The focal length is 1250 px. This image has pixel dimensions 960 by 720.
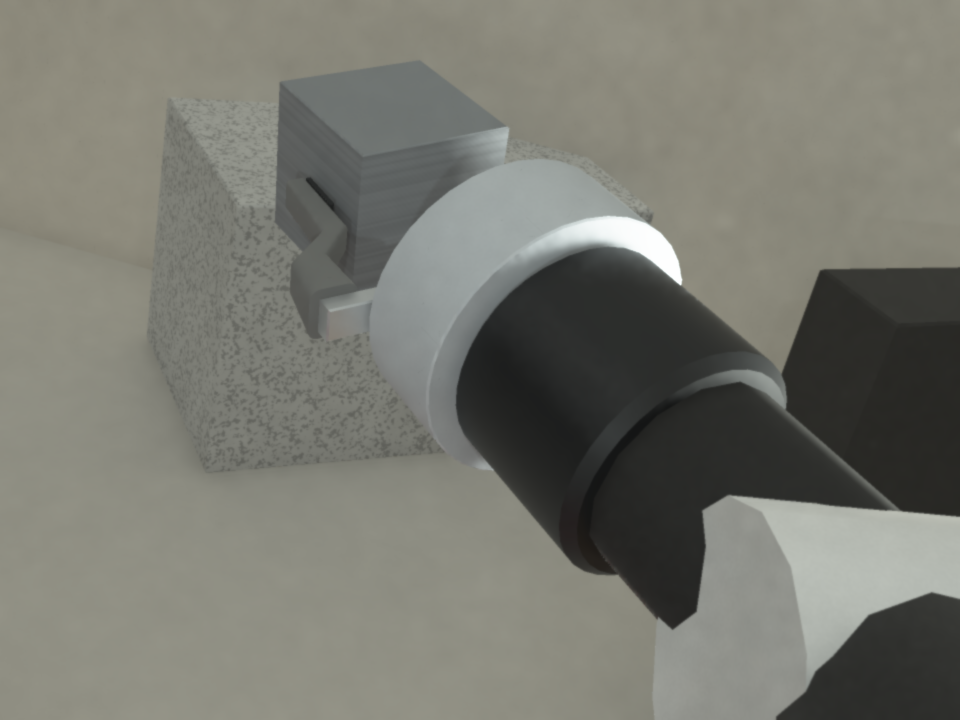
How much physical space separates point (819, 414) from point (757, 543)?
66.51 inches

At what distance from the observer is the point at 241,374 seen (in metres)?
2.288

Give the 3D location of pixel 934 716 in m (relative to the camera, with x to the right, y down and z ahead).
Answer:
(0.063, 0.050, 0.175)

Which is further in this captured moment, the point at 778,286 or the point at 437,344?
the point at 778,286

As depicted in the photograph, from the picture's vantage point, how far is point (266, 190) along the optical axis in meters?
2.188

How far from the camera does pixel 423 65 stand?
0.411 metres

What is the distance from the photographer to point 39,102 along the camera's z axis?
9.525ft

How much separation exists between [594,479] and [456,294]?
6.0 centimetres

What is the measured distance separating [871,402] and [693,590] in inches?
63.25

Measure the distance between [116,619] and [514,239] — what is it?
183.5 cm

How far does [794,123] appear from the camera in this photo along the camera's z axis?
2.584 metres

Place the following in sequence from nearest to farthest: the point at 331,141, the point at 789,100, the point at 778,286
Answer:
1. the point at 331,141
2. the point at 789,100
3. the point at 778,286

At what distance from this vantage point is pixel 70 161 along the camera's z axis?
2955 mm

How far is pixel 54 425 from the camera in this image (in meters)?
2.407

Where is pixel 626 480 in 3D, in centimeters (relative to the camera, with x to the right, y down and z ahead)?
(3.3, 2.7, 27.9)

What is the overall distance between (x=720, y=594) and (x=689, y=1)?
2423mm

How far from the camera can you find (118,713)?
182.5 centimetres

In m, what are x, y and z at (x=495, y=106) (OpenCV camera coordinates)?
(0.033, -0.545, 2.693)

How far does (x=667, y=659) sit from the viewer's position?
0.900ft

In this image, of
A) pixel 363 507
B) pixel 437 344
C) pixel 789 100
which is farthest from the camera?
pixel 789 100

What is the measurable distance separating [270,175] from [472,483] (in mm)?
738
